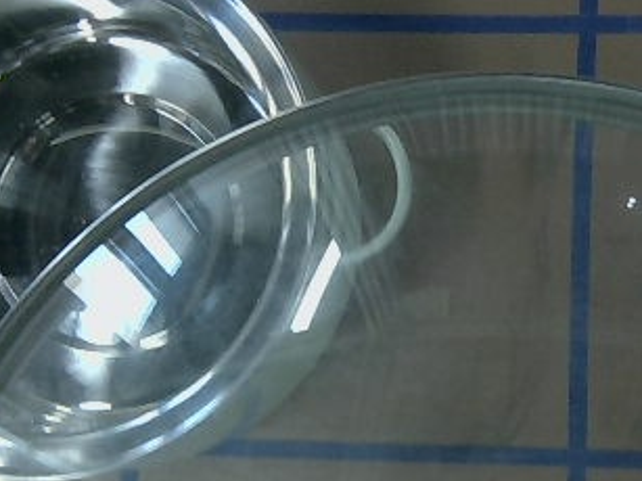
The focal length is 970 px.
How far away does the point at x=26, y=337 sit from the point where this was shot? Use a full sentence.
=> From the viewpoint of this photo, the point at x=26, y=337 is 21.6cm away.
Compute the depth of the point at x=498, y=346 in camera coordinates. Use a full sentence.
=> The camera is separated from the point at x=498, y=346 by 49.5cm.
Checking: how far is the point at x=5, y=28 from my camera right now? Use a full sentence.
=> The point at x=5, y=28 appears at a camera distance of 47.6cm.
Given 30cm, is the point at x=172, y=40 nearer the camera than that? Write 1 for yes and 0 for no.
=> 0
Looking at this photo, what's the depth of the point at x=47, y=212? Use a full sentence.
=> In this image, the depth of the point at x=47, y=212 is roughly 51.1cm.
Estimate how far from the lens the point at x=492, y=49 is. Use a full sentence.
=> By my estimate, the point at x=492, y=49 is 52.7cm from the camera.
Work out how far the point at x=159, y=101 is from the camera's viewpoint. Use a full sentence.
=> The depth of the point at x=159, y=101 is 50.5cm.
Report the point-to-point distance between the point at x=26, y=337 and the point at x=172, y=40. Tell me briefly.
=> Straight-line distance, the point at x=26, y=337 to the point at x=172, y=40: 27.8cm.
